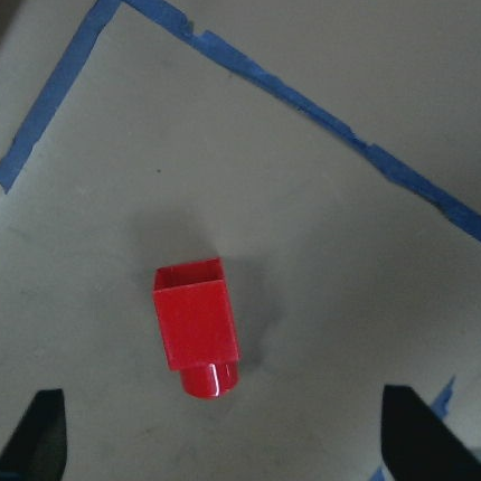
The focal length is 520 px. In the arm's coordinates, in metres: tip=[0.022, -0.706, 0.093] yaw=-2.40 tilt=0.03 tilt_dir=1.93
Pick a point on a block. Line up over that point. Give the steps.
Block: at (196, 326)
Going straight down, the gripper lands at: (212, 330)
Error right in the image ~ -0.006 m
Error up in the image ~ 0.002 m
Image right, in the arm's axes = (cos(yaw), sin(yaw)) = (cos(-2.40), sin(-2.40)) = (-0.737, -0.675)
Image up, in the arm's axes = (-sin(yaw), cos(yaw)) = (0.675, -0.737)
Move = error right * image right + error up * image up = -0.006 * (-0.737, -0.675) + 0.002 * (0.675, -0.737) = (0.006, 0.003) m
New position = tip + move = (0.022, -0.706) + (0.006, 0.003) = (0.028, -0.703) m
Distance to move = sqrt(0.006**2 + 0.003**2) = 0.007 m
Already lined up (within 0.02 m)? 0.007 < 0.02, so yes
